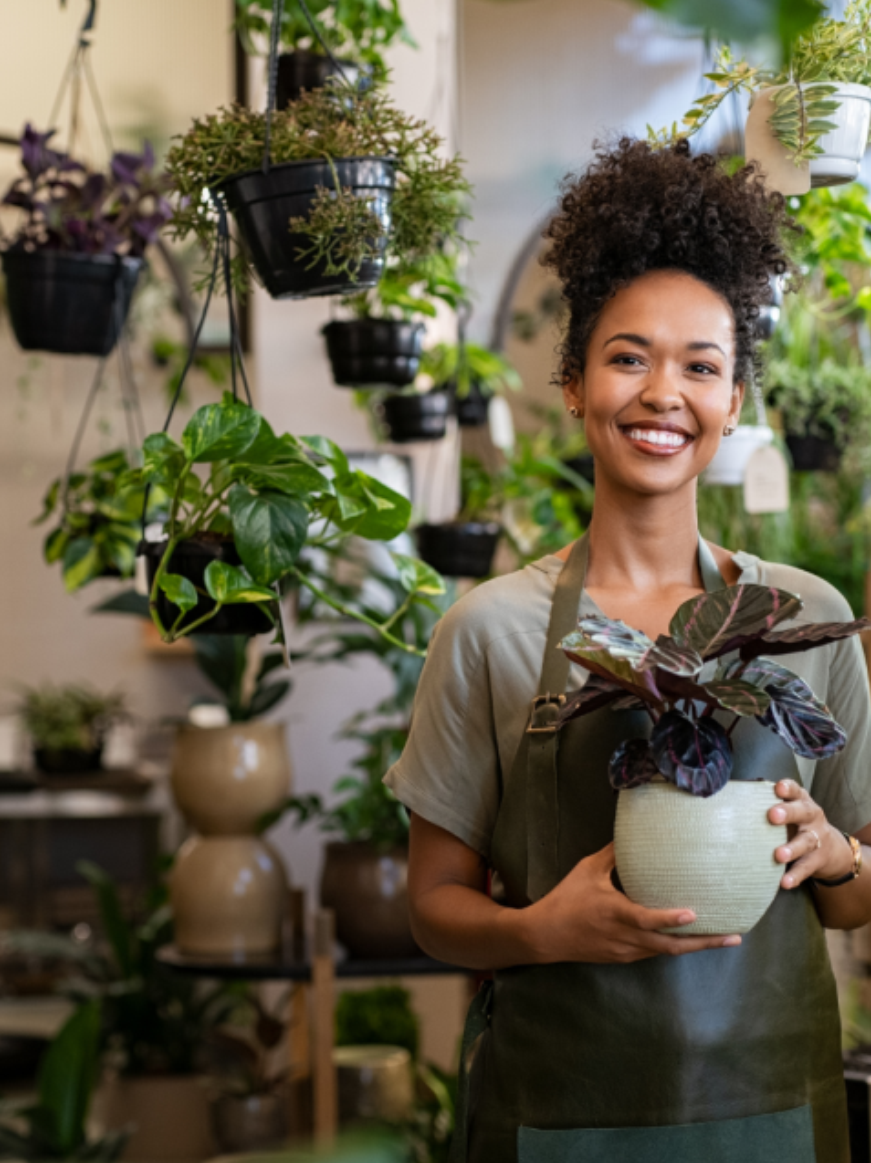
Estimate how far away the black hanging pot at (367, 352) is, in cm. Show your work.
Edges: (321, 331), (425, 331)
Real size ≈ 16.8 cm
Size in the image = 425 - 321 = 104 px
Focal length ≈ 1590 px
Depth = focal length * real size / size in the image = 1590 * 16.8 / 104 = 256.8 cm
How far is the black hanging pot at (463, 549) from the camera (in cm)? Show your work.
Edges: (417, 542), (497, 542)
Real size ≈ 15.5 cm
Size in the image = 497 - 417 = 80 px
Depth = focal length * real size / size in the image = 1590 * 15.5 / 80 = 308.1 cm
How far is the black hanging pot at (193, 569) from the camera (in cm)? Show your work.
Edges: (140, 544), (273, 628)
Real size ≈ 19.6 cm
Size in the image = sqrt((273 - 140)^2 + (628 - 544)^2) = 157 px
Depth = focal length * real size / size in the image = 1590 * 19.6 / 157 = 198.5 cm
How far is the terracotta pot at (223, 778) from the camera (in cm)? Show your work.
Edges: (170, 775), (291, 775)
Real size ≈ 23.8 cm
Size in the image = 291 - 170 = 121 px
Depth = focal length * real size / size in the image = 1590 * 23.8 / 121 = 312.7 cm
